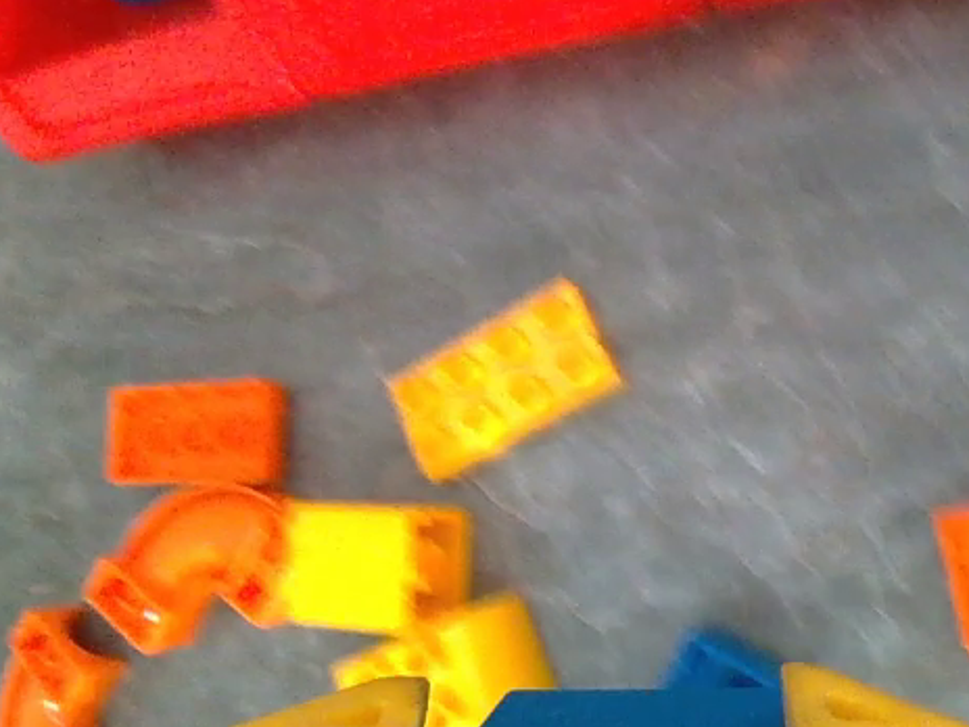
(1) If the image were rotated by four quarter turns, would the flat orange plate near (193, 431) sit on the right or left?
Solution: Left
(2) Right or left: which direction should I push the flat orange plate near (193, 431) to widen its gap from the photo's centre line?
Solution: Left
